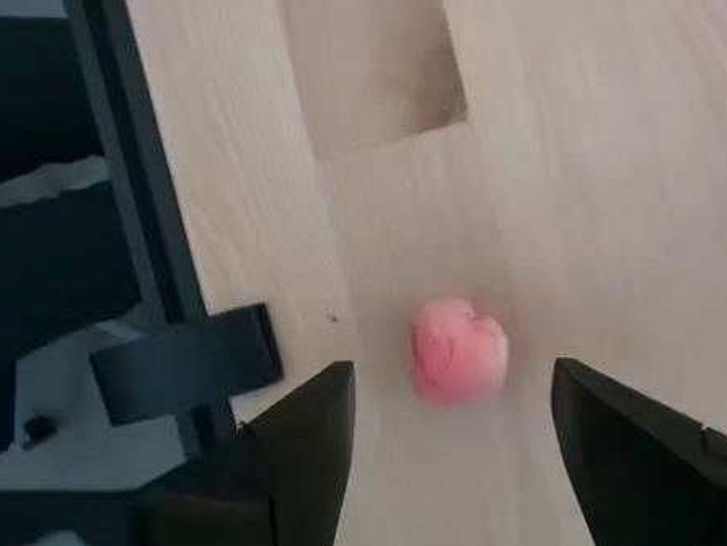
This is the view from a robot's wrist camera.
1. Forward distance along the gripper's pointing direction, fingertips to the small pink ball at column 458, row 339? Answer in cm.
2.5 centimetres
